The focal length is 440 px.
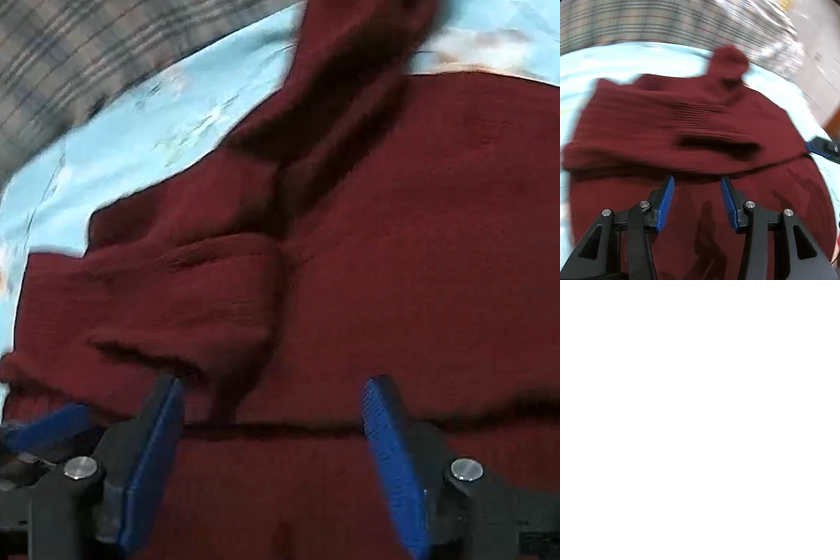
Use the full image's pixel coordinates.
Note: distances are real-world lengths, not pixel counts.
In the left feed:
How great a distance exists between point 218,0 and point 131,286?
0.307 meters

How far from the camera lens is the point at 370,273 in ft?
0.748

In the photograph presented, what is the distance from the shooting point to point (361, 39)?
0.259 meters

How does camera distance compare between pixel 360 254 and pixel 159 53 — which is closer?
pixel 360 254

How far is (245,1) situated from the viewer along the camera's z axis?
38.0 cm

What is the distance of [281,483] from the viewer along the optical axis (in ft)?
0.618

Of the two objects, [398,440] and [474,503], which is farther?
[398,440]

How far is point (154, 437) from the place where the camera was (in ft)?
0.301

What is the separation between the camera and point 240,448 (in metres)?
0.212

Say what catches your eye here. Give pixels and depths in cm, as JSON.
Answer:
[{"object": "dark red knitted sweater", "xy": [455, 247], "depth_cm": 20.3}]

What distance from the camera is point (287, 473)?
0.623ft

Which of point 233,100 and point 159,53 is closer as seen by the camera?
point 233,100

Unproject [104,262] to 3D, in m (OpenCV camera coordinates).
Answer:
(-0.133, -0.013, 0.313)

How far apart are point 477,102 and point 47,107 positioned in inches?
20.42

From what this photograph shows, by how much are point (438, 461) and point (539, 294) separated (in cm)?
11.7

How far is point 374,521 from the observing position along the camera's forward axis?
154 mm

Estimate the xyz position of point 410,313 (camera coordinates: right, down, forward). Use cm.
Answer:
(6.2, 1.6, 19.9)

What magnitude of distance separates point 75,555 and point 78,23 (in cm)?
51.7
